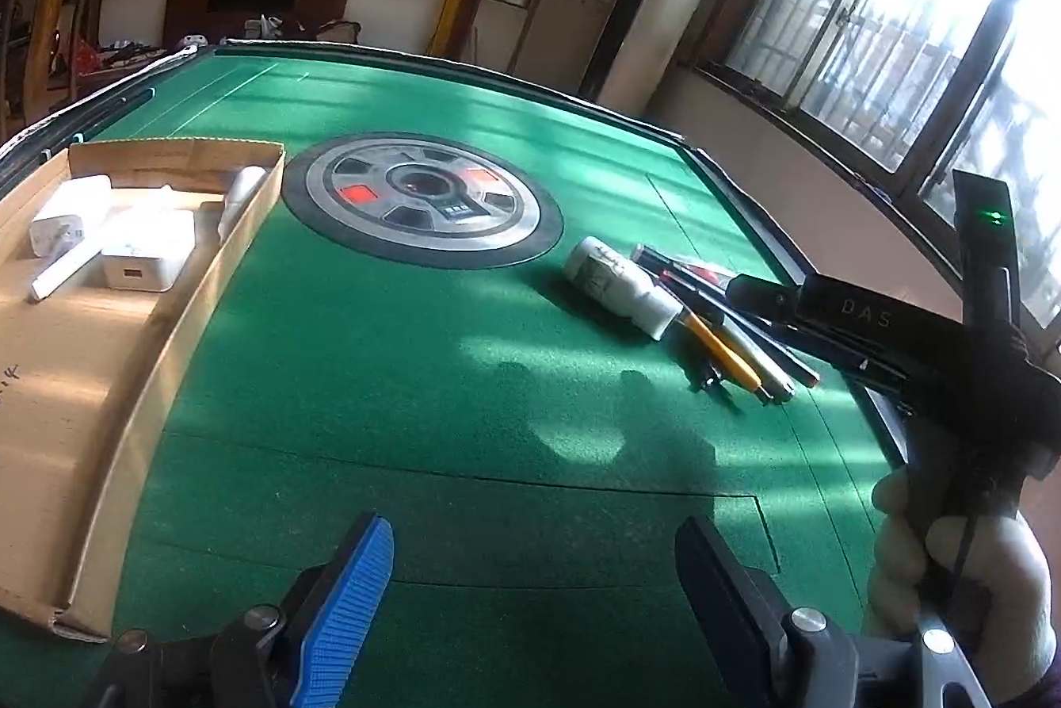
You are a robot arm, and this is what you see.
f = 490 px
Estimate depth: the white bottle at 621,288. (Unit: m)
0.303 m.
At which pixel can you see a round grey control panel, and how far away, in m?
423,200, 0.344 m
